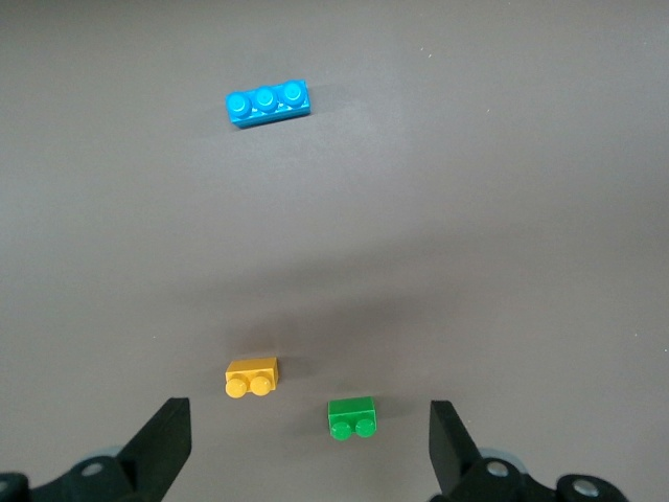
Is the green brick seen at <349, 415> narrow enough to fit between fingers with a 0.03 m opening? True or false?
false
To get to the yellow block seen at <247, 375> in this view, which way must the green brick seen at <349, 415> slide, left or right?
left
